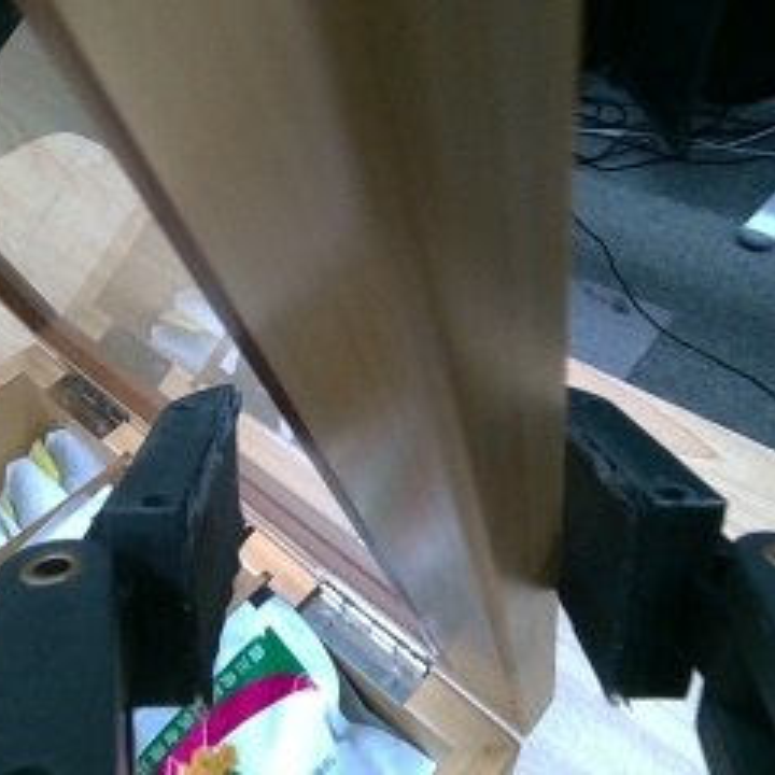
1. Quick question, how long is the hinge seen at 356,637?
3.7cm
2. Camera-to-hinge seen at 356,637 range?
19.2cm
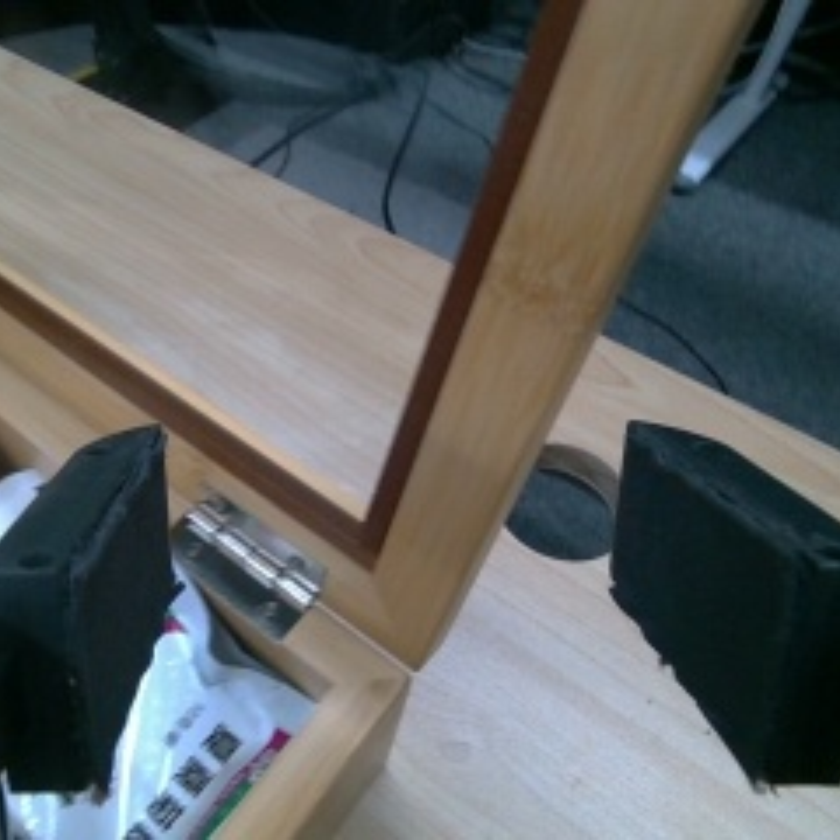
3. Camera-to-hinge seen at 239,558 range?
18.0cm
